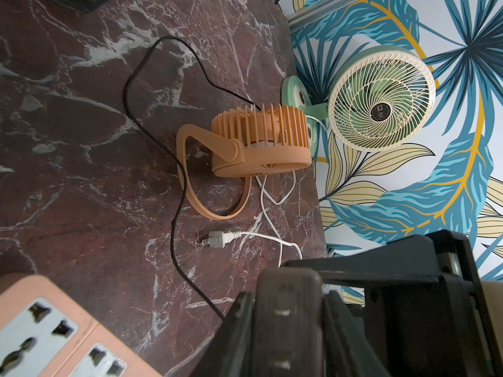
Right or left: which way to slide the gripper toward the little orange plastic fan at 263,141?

left

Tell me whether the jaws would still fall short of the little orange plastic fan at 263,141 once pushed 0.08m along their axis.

Yep.

